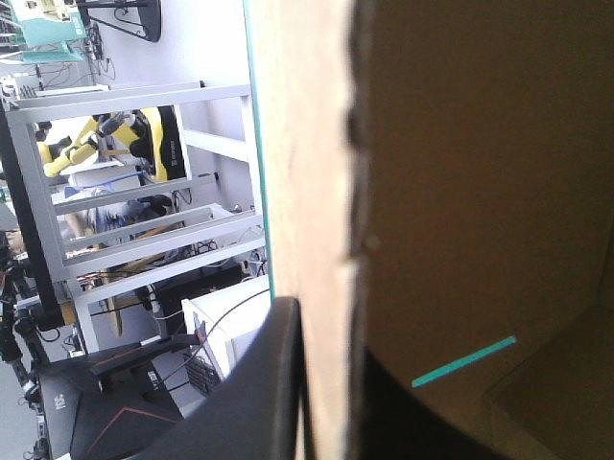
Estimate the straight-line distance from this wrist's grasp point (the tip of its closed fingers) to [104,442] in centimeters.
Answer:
147.4

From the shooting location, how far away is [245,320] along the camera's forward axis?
1643 mm

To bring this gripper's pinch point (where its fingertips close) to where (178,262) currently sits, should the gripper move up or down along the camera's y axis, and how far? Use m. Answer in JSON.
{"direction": "down", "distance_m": 0.213}

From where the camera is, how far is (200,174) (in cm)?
304.8

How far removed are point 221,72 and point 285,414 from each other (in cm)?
247.6

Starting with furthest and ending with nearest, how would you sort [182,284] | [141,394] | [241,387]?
1. [182,284]
2. [141,394]
3. [241,387]

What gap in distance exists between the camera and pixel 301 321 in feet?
0.33

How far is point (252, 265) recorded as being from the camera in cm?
217.1

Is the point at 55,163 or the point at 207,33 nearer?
the point at 207,33

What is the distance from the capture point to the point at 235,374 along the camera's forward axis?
0.267 ft

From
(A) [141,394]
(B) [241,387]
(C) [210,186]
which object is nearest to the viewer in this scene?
(B) [241,387]

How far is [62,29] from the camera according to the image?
289.7 centimetres

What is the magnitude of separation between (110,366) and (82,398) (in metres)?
0.13

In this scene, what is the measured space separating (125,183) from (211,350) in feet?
7.82

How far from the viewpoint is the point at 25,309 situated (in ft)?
5.95

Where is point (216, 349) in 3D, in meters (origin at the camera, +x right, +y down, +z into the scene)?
(-0.297, 0.490, 1.619)

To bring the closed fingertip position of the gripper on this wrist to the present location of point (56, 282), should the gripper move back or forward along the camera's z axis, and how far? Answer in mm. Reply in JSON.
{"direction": "forward", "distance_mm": 1668}

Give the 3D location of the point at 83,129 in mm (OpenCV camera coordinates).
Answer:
(-1515, -524, 3299)

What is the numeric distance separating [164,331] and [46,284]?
583mm

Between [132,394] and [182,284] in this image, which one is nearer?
[132,394]

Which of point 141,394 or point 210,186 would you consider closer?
point 141,394

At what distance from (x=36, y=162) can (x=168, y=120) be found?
5.041 ft

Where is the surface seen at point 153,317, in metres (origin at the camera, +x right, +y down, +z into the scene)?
(-0.675, 0.507, 2.152)

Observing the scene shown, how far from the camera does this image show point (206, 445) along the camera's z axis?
6.1cm

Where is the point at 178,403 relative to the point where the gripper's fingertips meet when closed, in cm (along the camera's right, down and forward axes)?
(-45.2, 68.7, 160.8)

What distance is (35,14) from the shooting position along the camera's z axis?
278.6 cm

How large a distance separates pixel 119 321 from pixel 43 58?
6.793 feet
